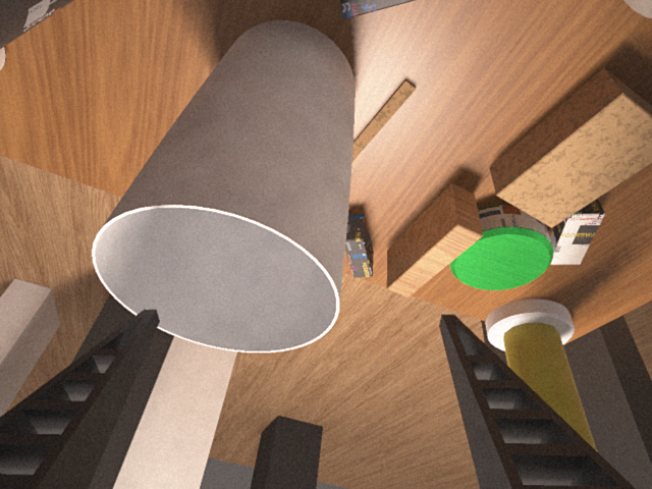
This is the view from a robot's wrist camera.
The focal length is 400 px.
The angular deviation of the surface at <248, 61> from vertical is 2°.
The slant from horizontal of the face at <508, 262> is 0°.
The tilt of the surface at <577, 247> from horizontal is 0°.
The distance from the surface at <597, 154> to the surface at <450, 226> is 0.104 metres.
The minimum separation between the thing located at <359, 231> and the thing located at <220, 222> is 0.077 metres.
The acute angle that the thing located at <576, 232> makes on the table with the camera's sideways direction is 82°.
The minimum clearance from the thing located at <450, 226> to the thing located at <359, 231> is 0.014 metres.
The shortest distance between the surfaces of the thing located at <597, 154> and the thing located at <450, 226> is 0.026 metres.
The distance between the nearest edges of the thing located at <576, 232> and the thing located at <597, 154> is 0.015 metres.
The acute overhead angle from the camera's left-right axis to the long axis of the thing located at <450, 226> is 64°.
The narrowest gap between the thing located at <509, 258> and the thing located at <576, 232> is 0.006 metres.
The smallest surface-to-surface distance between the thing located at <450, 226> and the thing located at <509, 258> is 0.006 metres.
